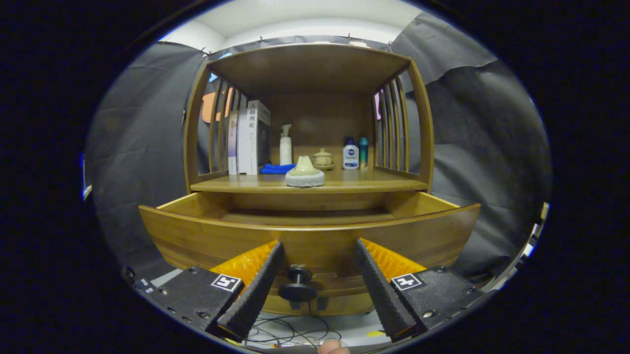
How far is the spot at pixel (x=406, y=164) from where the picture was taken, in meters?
0.375 m.
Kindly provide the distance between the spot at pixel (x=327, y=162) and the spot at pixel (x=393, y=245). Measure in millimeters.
427 mm.
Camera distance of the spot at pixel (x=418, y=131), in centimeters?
78.6 cm.
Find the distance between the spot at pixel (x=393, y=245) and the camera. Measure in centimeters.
13.7 cm.
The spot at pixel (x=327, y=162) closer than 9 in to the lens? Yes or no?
No.
